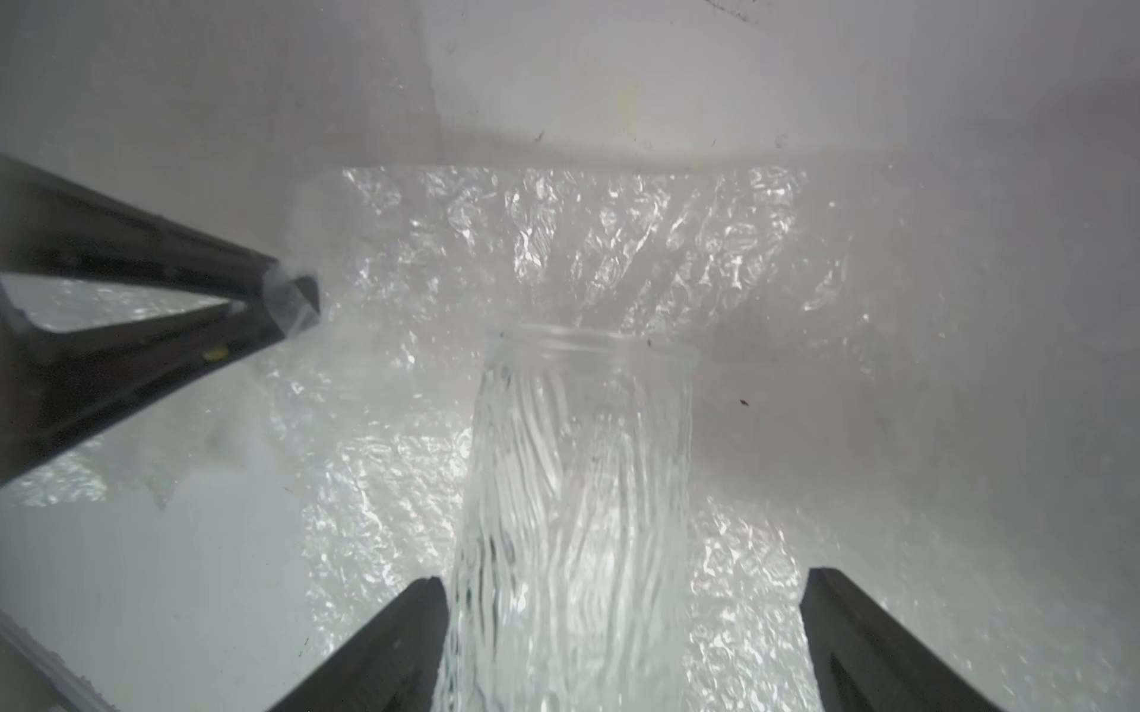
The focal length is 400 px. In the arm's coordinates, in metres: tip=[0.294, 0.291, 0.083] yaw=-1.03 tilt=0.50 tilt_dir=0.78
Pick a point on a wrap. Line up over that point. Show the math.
Wrap: pixel (586, 245)
Where the gripper would land: (610, 506)
Gap right in the image ~ -0.009 m
Gap up in the image ~ 0.096 m
Image right, in the arm's axes = (cos(yaw), sin(yaw)) = (cos(-1.03), sin(-1.03)) = (0.515, -0.857)
Image up, in the arm's axes = (-sin(yaw), cos(yaw)) = (0.857, 0.515)
Move = gap right * image right + gap up * image up = -0.009 * (0.515, -0.857) + 0.096 * (0.857, 0.515) = (0.078, 0.057) m
Target = tip + move = (0.294, 0.291) + (0.078, 0.057) = (0.372, 0.348) m
Distance to move = sqrt(0.078**2 + 0.057**2) = 0.097 m
Lined up already (within 0.02 m)? 0.097 >= 0.02, so no
